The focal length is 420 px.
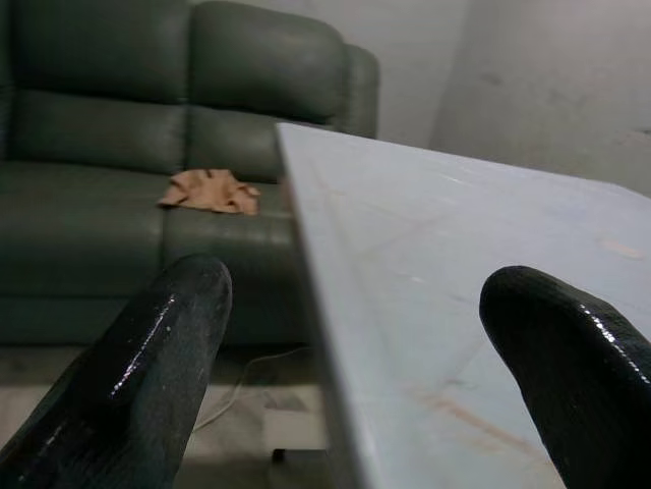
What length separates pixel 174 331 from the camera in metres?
0.069

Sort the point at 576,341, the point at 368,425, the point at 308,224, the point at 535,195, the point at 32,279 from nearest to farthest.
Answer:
the point at 576,341 < the point at 368,425 < the point at 308,224 < the point at 535,195 < the point at 32,279

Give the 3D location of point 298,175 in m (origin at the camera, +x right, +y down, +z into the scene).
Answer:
(-0.038, -0.079, 0.495)

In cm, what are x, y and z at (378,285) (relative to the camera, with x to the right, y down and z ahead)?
(3.5, 3.1, 30.0)

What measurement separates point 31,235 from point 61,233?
0.054 meters

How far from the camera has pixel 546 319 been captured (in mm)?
79

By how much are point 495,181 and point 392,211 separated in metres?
0.323

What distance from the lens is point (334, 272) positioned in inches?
11.95

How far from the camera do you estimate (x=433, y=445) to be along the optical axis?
7.18 inches

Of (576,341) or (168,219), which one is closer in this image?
(576,341)

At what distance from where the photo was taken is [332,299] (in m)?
0.273

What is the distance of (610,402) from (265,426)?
1021 millimetres

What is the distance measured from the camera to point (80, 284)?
0.896 m

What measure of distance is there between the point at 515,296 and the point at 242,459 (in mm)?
944

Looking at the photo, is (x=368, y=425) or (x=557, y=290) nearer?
(x=557, y=290)

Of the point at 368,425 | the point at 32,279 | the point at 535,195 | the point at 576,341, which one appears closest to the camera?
the point at 576,341

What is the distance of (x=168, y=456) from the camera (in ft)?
0.228

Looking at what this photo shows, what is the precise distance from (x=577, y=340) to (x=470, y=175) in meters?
0.659

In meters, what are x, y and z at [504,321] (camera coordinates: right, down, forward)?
(0.039, 0.018, 0.094)

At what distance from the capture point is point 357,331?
246 mm

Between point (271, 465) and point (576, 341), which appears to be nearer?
point (576, 341)

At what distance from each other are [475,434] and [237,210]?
902 millimetres

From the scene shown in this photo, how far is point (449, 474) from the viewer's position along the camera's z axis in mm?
171
